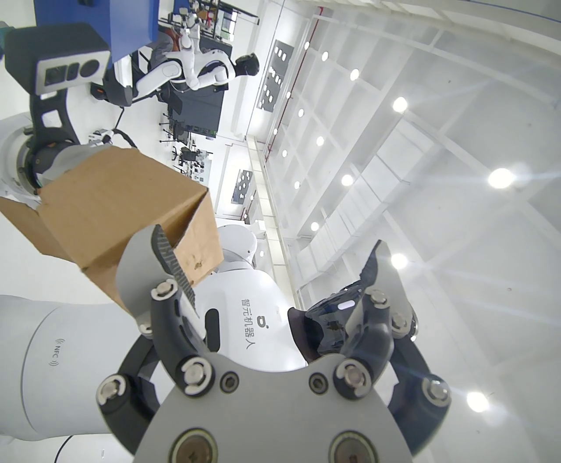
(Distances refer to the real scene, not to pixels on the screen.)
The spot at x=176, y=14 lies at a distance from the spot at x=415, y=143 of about four hundred fifteen centimetres.
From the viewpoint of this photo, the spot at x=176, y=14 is one hundred eighty-six centimetres away.
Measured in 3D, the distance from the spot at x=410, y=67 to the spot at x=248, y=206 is six hundred sixty centimetres.
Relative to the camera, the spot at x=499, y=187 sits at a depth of two hundred seventy-eight centimetres.
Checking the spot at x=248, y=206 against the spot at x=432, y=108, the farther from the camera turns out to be the spot at x=248, y=206.
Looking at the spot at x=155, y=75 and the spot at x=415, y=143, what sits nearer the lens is the spot at x=155, y=75.
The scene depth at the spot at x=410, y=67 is four hundred centimetres.
